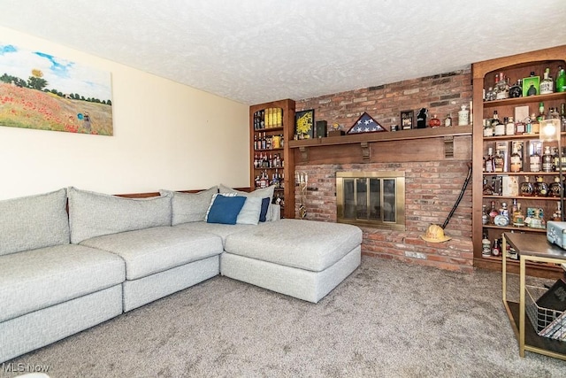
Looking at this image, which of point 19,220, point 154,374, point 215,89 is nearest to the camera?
point 154,374

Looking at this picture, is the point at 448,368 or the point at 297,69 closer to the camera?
the point at 448,368

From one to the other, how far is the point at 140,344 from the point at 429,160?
348cm

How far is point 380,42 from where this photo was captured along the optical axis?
254cm

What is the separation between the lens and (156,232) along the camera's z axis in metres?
2.66

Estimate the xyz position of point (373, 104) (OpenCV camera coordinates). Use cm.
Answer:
(125, -117, 384)

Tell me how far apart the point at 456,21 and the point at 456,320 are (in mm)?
2264

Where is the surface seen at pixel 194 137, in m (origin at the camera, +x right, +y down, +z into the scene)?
(-1.22, -0.71, 3.84)

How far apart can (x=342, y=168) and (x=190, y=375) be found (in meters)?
3.25

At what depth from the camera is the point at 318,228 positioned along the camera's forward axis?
2830 mm

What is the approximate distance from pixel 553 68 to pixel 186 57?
12.3ft

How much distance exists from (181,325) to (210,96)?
10.3 feet

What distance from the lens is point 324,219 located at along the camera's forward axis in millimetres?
4305

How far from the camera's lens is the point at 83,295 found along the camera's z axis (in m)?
1.82

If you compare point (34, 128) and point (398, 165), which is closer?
point (34, 128)

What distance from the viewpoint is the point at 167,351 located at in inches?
64.2

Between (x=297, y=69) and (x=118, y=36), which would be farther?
(x=297, y=69)

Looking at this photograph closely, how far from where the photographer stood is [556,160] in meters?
2.80

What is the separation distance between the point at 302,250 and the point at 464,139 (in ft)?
8.02

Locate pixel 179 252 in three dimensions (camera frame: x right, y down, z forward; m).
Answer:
(-0.87, 0.53, 2.34)

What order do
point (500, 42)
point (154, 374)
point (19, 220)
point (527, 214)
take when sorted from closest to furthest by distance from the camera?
point (154, 374), point (19, 220), point (500, 42), point (527, 214)

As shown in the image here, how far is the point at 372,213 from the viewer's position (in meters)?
3.88

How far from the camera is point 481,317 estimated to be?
2.00 meters
